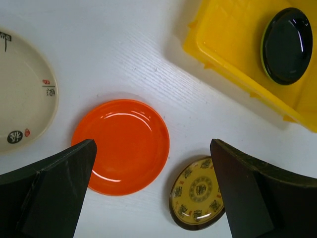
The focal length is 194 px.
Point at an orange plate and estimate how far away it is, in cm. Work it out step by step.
Location: (121, 146)
Edge pixels: (106, 102), (141, 190)
Span in the image = √((141 − 106)² + (190 − 102)²) = 95 px
Physical span ≈ 15.3 cm
Depth = focal length × physical span / span in the image = 194 × 15.3 / 95 = 31.2 cm
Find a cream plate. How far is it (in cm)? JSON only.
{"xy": [22, 94], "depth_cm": 24.3}
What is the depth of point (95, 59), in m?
0.27
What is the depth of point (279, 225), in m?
0.07
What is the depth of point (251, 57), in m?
0.39
